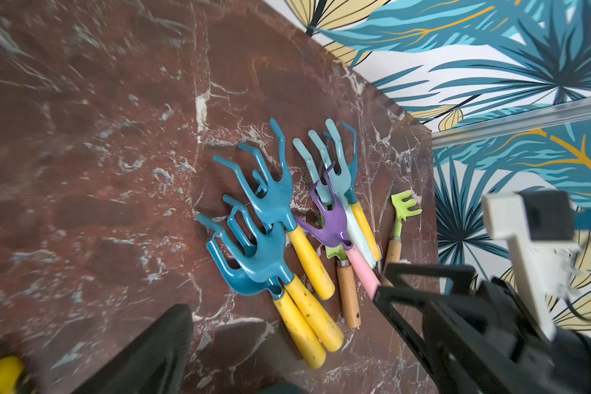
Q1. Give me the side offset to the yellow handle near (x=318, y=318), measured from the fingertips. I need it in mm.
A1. Right 14 millimetres.

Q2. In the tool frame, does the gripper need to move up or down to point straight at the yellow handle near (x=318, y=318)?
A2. Down.

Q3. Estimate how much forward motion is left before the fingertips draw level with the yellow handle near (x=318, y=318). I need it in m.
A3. ~0.120 metres.

